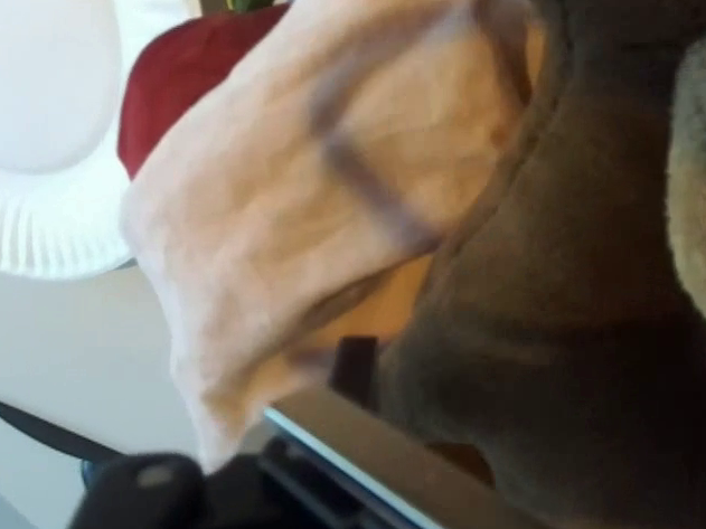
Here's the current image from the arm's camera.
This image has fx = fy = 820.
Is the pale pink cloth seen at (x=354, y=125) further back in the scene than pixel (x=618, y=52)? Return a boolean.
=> true
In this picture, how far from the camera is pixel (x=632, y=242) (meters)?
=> It's about 0.123 meters away.
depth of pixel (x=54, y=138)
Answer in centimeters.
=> That's 33.6 centimeters.
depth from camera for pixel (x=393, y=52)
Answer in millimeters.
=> Around 168 millimeters.
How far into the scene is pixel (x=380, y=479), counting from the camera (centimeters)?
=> About 9.9 centimeters.
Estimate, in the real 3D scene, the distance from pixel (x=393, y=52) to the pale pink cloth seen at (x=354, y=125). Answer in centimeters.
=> That's roughly 1.7 centimeters.
